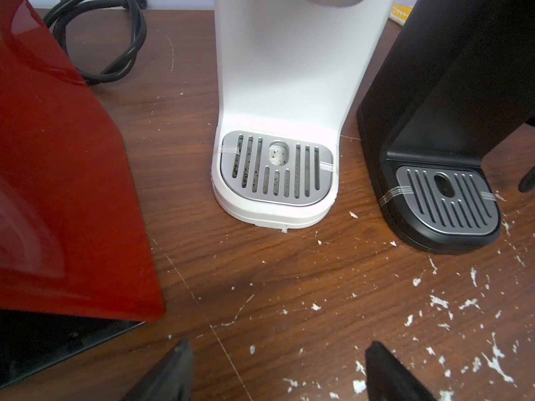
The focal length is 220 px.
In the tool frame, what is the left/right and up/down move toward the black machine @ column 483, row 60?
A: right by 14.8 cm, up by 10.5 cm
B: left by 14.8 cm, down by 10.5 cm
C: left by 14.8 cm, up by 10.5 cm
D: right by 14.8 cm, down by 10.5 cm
A
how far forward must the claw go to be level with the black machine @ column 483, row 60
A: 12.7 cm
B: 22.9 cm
A
